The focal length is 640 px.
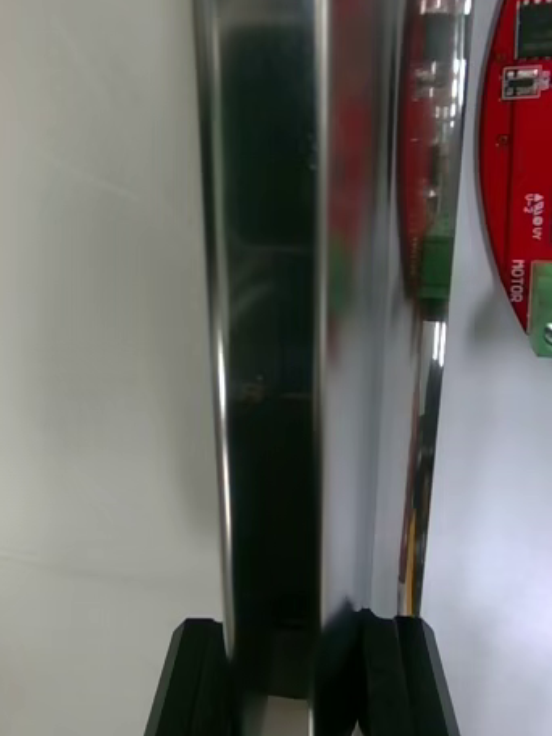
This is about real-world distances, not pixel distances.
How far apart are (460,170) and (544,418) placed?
41 millimetres

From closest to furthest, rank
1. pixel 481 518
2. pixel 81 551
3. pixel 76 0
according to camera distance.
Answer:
pixel 76 0, pixel 481 518, pixel 81 551

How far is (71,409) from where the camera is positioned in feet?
0.372

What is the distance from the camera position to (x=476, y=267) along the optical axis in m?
0.089

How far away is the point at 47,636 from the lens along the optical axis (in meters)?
0.138

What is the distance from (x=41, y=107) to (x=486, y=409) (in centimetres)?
8.1

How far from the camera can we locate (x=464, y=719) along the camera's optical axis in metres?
0.125

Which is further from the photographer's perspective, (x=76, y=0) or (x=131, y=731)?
(x=131, y=731)

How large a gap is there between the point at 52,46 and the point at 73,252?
30 mm

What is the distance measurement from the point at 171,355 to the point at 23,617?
7.1 centimetres

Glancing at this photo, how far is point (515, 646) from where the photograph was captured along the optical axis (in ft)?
0.379

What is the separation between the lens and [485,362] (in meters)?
0.095

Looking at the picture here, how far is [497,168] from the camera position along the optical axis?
0.080m

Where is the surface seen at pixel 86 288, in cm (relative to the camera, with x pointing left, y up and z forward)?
(3.0, 1.3, 10.3)

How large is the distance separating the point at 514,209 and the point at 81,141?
2.47 inches

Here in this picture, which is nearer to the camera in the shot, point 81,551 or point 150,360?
point 150,360

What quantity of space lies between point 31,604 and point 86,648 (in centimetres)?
1.5

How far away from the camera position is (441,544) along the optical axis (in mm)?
110

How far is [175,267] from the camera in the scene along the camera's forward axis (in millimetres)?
99

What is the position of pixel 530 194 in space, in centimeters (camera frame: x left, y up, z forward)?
(-3.3, 2.3, 8.1)

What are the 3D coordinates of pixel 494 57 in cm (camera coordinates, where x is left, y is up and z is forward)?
(-2.7, 3.9, 7.5)

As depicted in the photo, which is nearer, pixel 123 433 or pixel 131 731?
pixel 123 433

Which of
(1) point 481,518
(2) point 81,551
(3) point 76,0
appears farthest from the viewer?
(2) point 81,551
